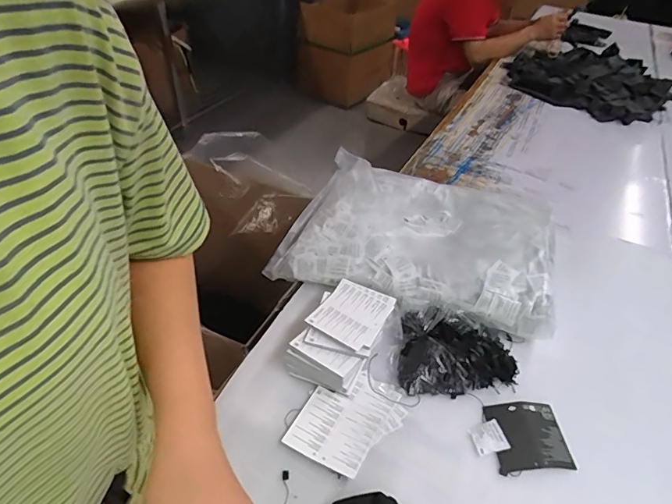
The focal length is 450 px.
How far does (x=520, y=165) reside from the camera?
1.18 meters

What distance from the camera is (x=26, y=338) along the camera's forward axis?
0.710ft

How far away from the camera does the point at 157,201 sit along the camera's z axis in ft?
1.10

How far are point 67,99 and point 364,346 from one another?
45.7 cm

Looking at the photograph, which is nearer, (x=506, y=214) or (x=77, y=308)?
(x=77, y=308)

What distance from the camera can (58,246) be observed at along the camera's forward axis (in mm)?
228

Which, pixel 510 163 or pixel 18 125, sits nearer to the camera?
pixel 18 125

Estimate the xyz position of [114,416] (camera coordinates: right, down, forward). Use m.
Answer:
(-0.140, 0.104, 0.295)

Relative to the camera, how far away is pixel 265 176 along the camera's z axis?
1277 millimetres

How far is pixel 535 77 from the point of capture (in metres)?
1.59

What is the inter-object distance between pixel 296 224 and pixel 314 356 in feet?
1.03

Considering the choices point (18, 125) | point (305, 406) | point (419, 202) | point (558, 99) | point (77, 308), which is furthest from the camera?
point (558, 99)

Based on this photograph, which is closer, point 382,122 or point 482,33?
point 482,33

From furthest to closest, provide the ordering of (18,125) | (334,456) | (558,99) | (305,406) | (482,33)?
(482,33)
(558,99)
(305,406)
(334,456)
(18,125)

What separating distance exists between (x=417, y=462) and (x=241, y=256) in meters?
0.87

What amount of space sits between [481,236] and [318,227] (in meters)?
0.29

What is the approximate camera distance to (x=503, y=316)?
671 mm

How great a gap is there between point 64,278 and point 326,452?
40.6 centimetres

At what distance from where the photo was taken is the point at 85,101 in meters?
0.24

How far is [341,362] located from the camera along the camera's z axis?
1.948 ft

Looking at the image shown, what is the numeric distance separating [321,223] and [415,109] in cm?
153.5

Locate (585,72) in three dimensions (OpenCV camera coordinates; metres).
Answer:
(0.918, -0.656, 1.594)

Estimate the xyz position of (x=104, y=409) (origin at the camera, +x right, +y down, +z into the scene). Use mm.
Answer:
(-139, 96, 283)
